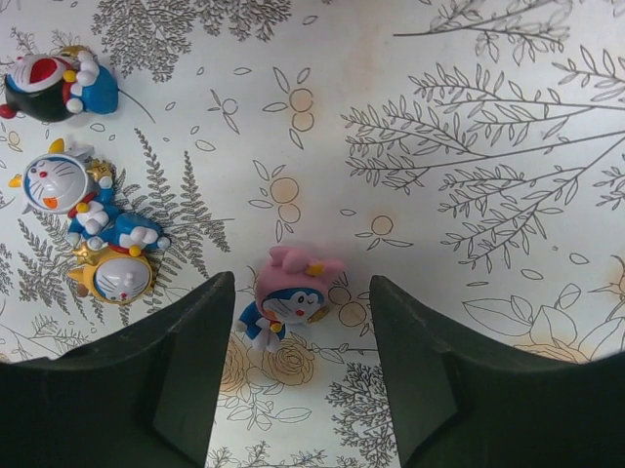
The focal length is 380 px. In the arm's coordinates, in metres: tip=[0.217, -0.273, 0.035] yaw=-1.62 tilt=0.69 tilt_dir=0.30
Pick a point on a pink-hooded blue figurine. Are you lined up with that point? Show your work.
Pink-hooded blue figurine: pixel (288, 298)
Where the gripper would land if lowered straight down: (301, 283)
Error right in the image ~ -0.003 m
Error up in the image ~ -0.003 m
Image right, in the arm's axes = (cos(yaw), sin(yaw)) = (cos(-1.62), sin(-1.62)) = (-0.049, -0.999)
Image up, in the arm's axes = (-sin(yaw), cos(yaw)) = (0.999, -0.049)
Move = error right * image right + error up * image up = -0.003 * (-0.049, -0.999) + (-0.003) * (0.999, -0.049) = (-0.003, 0.003) m
Target = tip + move = (0.217, -0.273) + (-0.003, 0.003) = (0.214, -0.270) m
Distance to move = sqrt((-0.003)**2 + 0.003**2) = 0.004 m
Lined up (within 0.02 m)? 0.004 < 0.02, so yes
